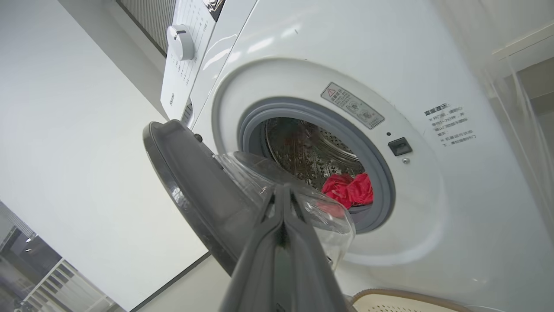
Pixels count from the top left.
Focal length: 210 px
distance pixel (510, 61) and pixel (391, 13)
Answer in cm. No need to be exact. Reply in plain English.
roughly 10 cm
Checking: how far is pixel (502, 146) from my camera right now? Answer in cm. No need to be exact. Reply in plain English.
Roughly 19 cm.
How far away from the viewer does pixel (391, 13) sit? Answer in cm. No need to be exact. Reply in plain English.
Approximately 17 cm.
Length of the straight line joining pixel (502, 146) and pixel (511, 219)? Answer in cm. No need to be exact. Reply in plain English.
They're about 9 cm apart.
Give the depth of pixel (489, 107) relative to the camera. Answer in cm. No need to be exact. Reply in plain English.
The camera is 18 cm from pixel (489, 107).
